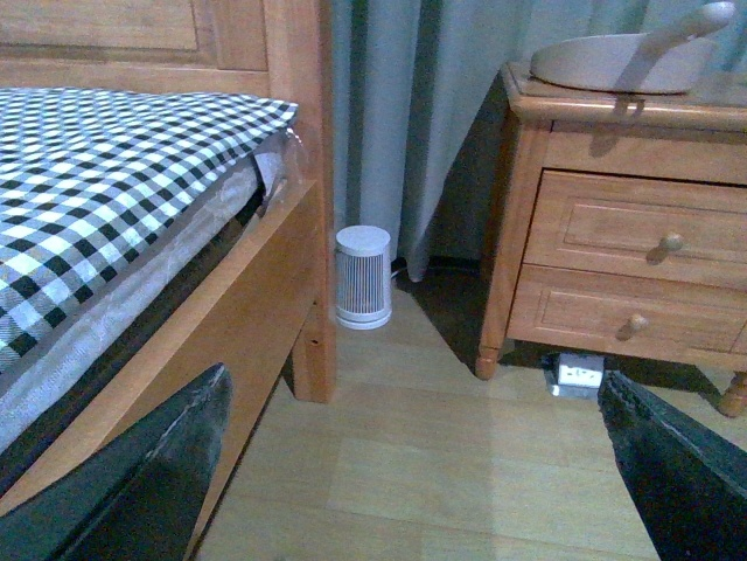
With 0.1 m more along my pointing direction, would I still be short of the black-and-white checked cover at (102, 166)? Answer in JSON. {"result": true}
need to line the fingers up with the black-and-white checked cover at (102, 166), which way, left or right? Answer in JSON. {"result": "left"}
